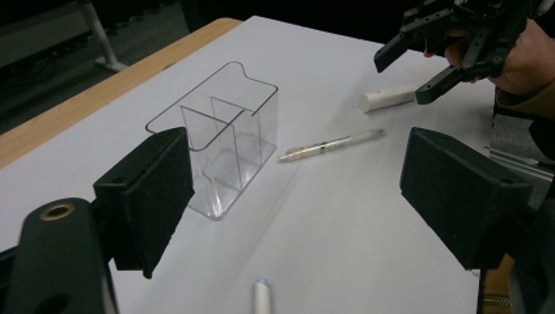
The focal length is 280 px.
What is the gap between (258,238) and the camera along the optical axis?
0.271 m

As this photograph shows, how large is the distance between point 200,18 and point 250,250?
54.58 inches

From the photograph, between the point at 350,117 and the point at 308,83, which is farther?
the point at 308,83

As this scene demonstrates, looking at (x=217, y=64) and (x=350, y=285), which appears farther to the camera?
(x=217, y=64)

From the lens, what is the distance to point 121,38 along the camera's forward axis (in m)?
2.114

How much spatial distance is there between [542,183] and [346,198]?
4.605ft

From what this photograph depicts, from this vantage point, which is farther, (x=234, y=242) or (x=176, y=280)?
(x=234, y=242)

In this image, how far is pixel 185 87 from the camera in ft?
1.502

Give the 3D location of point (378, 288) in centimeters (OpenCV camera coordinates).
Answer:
(8.7, 11.2, 23.9)

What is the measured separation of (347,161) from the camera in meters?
0.341

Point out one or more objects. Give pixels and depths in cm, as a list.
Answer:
- organizer (217, 139): 22.7 cm

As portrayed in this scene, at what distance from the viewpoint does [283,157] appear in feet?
1.115

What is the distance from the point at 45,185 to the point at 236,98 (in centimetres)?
23.8

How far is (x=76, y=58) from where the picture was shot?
1.889m

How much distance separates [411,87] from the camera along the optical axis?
418 mm

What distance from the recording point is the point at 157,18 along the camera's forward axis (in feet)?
7.849

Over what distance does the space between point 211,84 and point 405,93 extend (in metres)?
0.281

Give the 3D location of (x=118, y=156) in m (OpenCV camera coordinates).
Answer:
(-0.196, 0.000, 0.351)
